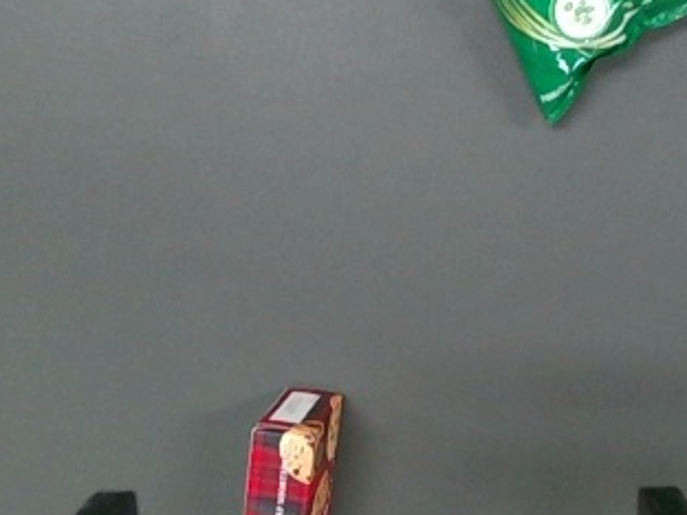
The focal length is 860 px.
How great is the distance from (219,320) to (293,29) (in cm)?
21.3

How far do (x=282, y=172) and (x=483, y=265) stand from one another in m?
0.155

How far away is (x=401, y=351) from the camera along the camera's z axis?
2.010 feet

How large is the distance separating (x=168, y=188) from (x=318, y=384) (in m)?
0.176

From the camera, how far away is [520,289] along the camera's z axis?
0.594 metres

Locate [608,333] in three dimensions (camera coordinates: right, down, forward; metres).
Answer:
(0.188, 0.054, 0.589)

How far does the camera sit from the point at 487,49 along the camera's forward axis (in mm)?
576

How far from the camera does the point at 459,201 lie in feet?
1.945

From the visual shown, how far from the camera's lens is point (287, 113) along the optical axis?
60.3cm

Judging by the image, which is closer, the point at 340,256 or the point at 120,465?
the point at 340,256

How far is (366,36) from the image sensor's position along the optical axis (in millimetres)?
588

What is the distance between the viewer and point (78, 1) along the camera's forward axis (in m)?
0.615

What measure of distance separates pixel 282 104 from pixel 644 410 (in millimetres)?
335

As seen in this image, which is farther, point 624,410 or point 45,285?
point 45,285

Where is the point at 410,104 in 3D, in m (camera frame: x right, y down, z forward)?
(0.047, -0.107, 0.589)

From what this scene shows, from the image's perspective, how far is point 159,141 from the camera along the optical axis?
61.9 centimetres

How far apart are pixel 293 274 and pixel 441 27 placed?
0.662 feet

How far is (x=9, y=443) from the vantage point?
0.666m

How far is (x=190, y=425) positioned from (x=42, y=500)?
127mm

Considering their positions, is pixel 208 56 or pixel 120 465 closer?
pixel 208 56

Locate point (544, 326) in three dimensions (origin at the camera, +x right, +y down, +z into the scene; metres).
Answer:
(0.143, 0.049, 0.595)
